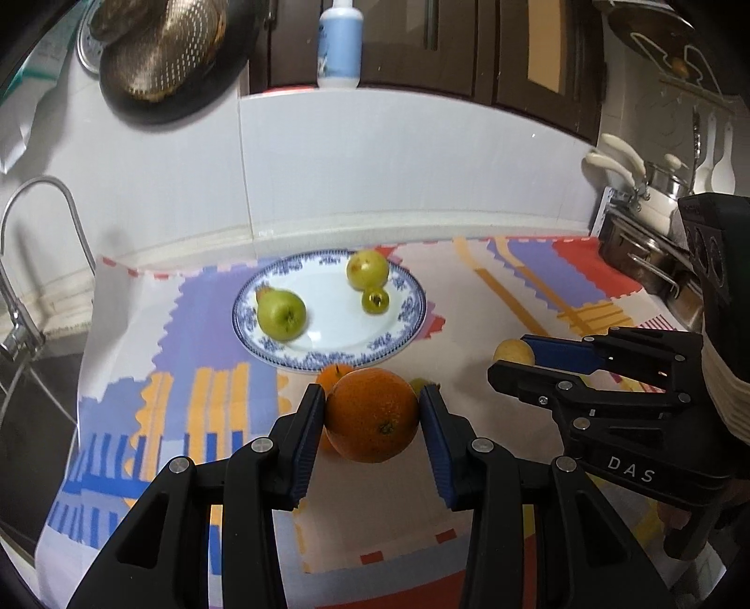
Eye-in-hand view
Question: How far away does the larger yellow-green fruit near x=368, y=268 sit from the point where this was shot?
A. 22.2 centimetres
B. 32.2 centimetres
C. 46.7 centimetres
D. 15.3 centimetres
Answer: B. 32.2 centimetres

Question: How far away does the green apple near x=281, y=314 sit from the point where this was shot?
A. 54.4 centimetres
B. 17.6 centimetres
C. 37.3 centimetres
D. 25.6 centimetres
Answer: D. 25.6 centimetres

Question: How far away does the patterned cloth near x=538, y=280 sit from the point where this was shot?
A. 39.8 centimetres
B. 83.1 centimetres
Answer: A. 39.8 centimetres

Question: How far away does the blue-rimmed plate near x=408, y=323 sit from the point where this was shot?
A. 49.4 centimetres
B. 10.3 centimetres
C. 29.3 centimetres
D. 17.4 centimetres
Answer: C. 29.3 centimetres

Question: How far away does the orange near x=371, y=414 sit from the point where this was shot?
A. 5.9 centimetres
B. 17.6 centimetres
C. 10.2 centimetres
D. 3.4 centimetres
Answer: C. 10.2 centimetres

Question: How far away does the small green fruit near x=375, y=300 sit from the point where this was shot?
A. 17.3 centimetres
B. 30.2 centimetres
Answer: B. 30.2 centimetres

